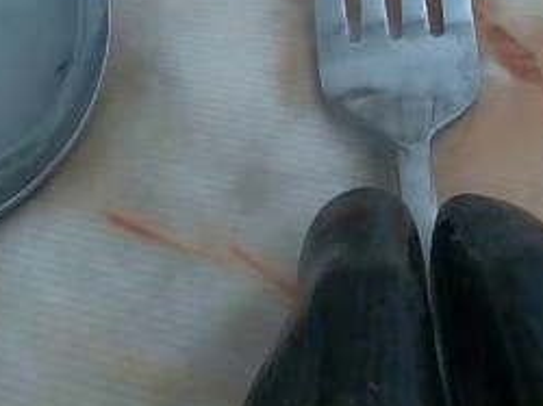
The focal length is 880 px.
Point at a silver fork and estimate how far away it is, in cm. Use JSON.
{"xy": [402, 85], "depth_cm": 12.5}
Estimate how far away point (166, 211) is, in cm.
11.9
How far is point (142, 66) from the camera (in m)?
0.134
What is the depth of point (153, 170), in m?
0.123
